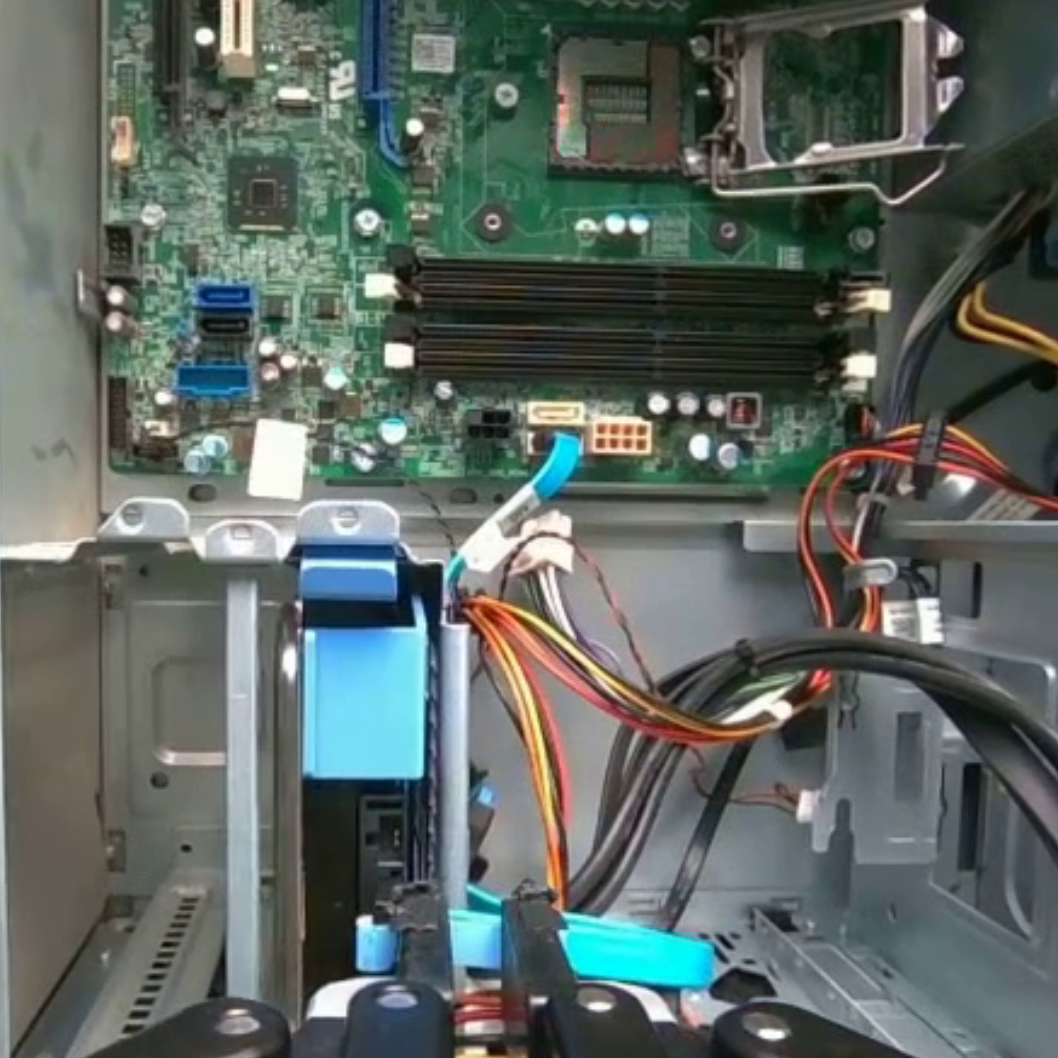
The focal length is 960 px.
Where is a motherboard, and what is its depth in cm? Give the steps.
Position in the image: (412, 223)
Opposite edges: (102, 240), (877, 240)
Size in pixels = 877 − 102 = 775 px
True size ≈ 24.7 cm
Depth = focal length × true size ÷ size in pixels = 960 × 24.7 ÷ 775 = 30.6 cm
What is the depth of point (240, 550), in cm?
16.3
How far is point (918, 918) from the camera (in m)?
0.287
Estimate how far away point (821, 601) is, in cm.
30.5
